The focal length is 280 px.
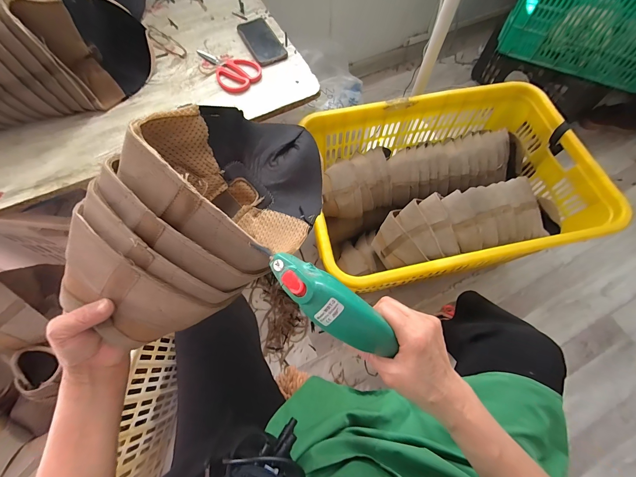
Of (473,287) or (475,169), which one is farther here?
(473,287)

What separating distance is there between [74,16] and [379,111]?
0.70m

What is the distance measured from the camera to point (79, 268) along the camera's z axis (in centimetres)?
26.1

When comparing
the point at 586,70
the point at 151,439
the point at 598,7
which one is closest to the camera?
the point at 151,439

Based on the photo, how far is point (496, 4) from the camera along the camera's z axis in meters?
1.44

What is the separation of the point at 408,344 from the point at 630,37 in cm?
140.6

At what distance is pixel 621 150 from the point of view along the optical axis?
1.30 metres

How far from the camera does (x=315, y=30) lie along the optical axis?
114.4 centimetres

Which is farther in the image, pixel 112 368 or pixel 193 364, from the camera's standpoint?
pixel 193 364

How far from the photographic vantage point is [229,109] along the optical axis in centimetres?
32.1

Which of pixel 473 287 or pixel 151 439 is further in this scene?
pixel 473 287

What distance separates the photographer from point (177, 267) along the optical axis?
9.68 inches

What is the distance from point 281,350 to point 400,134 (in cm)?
81.8

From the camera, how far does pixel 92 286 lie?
263 millimetres

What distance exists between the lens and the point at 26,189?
0.52 metres

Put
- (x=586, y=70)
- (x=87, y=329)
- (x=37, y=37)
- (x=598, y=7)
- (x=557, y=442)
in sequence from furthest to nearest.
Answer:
(x=586, y=70) > (x=598, y=7) > (x=37, y=37) > (x=557, y=442) > (x=87, y=329)

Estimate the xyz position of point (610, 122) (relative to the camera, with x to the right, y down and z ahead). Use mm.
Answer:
(1357, -535, 1286)

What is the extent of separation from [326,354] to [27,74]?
3.112 feet

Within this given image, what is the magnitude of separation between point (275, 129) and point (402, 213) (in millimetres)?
541

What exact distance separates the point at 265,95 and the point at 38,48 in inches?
15.62

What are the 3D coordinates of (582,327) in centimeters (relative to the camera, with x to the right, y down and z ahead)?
(89.4, 29.9, 93.7)

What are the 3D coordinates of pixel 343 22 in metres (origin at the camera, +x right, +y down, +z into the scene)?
(0.129, -1.102, 1.417)

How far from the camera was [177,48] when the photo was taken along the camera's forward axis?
676 millimetres
